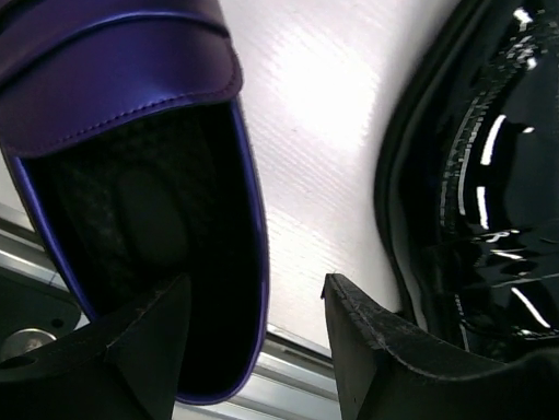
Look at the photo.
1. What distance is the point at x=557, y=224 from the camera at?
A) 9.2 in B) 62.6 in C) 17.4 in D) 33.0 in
A
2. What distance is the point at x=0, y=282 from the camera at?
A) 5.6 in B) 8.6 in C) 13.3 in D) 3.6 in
B
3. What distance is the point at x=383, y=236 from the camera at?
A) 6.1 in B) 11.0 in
B
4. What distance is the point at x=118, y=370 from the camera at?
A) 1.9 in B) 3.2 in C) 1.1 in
B
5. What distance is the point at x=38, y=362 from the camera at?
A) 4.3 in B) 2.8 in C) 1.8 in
B
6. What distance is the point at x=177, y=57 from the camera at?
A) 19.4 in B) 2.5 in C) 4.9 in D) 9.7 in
C
